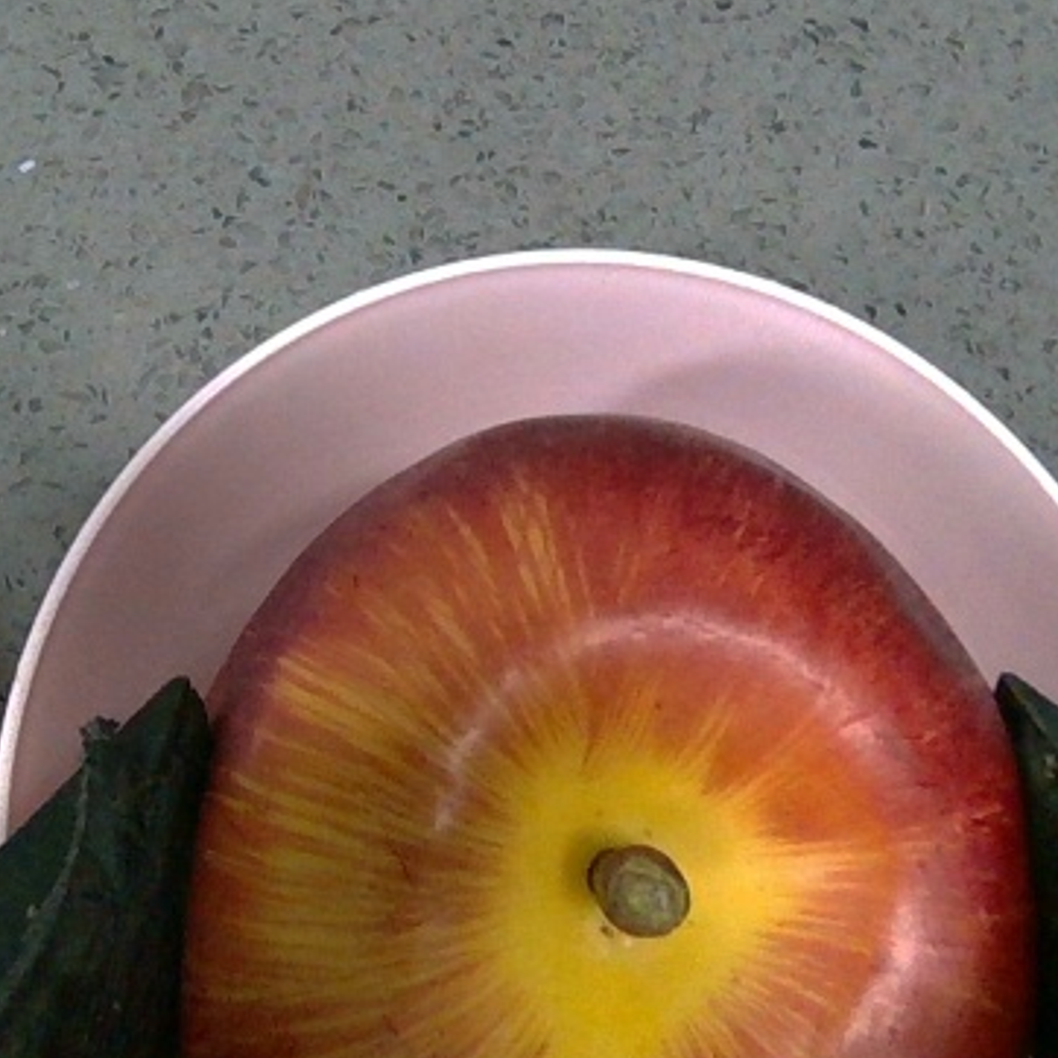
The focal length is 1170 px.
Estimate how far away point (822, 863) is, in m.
0.081
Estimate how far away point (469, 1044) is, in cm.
7.8
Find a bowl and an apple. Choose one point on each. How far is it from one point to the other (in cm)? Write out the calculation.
Bowl: pixel (454, 349), depth ≈ 13.1 cm
Apple: pixel (609, 875), depth ≈ 8.0 cm
Gap in the image plane ≈ 4.5 cm
Depth gap = 13.1 − 8.0 = 5.1 cm
Total distance = √(gap in the image plane² + depth gap²) = √(4.5² + 5.1²) = 6.8 cm
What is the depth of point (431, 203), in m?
0.185
